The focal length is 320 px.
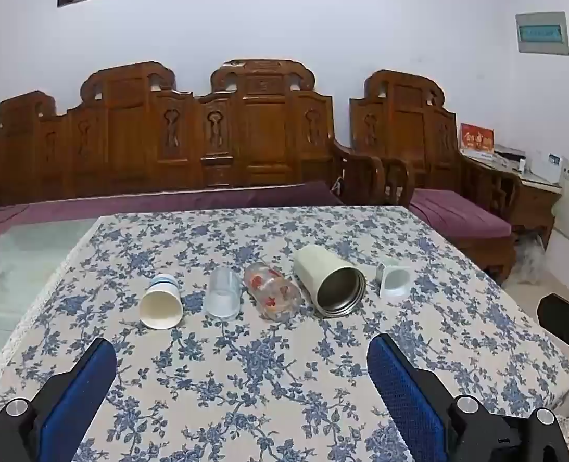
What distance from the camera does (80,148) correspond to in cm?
140.0

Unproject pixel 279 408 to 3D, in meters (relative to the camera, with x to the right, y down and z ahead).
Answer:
(-0.001, 0.213, 0.345)

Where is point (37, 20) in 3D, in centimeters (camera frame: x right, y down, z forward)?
(-134.5, -126.7, 111.3)

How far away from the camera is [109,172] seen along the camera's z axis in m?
1.45

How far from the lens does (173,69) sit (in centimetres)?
141.8

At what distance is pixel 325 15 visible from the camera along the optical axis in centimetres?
143.1

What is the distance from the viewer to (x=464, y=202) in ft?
4.85

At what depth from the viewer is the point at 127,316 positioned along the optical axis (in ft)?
1.56

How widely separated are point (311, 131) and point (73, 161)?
49.78 inches

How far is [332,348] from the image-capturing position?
446 mm

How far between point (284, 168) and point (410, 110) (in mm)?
814

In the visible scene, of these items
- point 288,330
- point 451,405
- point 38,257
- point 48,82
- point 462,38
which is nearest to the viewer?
point 451,405

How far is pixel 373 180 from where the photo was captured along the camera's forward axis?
43.70 inches

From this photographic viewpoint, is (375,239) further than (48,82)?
No

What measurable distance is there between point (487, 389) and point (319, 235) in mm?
541

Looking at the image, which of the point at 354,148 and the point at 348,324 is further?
the point at 354,148

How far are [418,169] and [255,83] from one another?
1.00m

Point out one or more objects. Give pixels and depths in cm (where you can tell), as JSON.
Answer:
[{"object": "carved wooden sofa", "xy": [202, 141], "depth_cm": 150.3}, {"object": "small square pale cup", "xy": [394, 281], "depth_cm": 56.1}, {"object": "white paper cup", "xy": [161, 302], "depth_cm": 45.0}, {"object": "clear plastic cup", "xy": [224, 294]}, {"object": "blue-flowered tablecloth", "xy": [243, 390], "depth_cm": 36.6}, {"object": "cream steel-lined tumbler", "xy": [329, 280]}]
